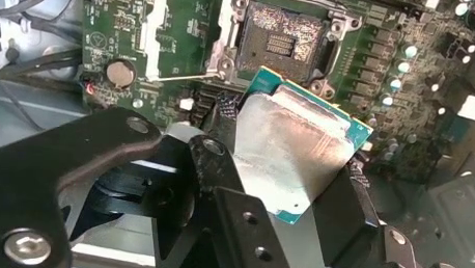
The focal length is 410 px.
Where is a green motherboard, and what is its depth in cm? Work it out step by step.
Pixel: (365, 16)
Edges: (84, 54), (471, 54)
Span in the image = 471 - 84 = 387 px
Actual span ≈ 28.7 cm
Depth = focal length × actual span / span in the image = 410 × 28.7 / 387 = 30.4 cm
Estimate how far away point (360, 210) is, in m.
0.129
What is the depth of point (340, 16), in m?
0.288
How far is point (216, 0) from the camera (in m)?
0.286
